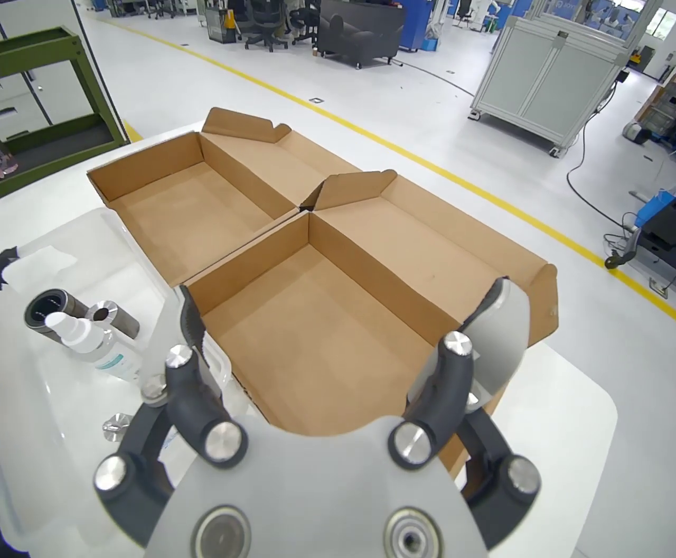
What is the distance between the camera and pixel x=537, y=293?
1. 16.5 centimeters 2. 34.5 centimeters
2.
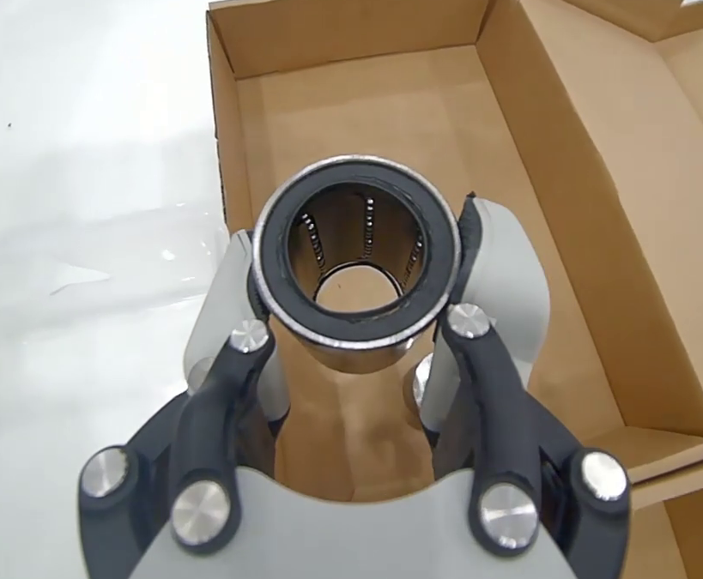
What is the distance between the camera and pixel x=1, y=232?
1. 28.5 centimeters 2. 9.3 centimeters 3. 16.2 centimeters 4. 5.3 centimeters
1.
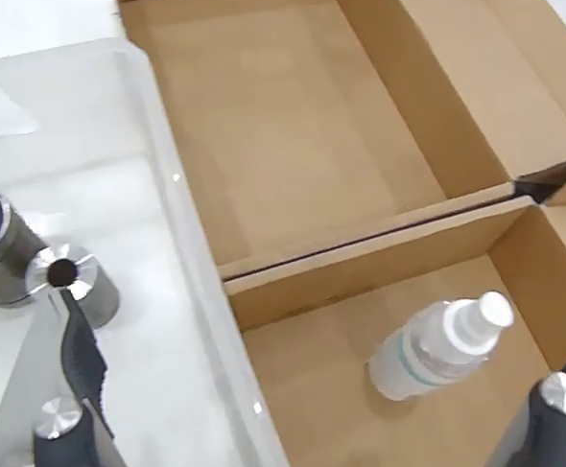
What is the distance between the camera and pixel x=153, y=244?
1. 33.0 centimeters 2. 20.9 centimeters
1.
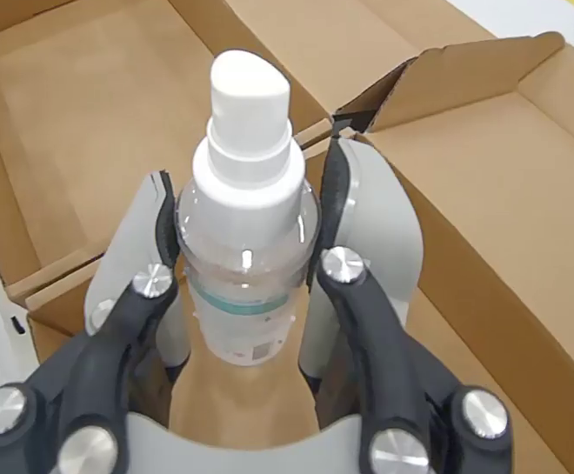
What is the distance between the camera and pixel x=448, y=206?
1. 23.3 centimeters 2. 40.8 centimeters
1.
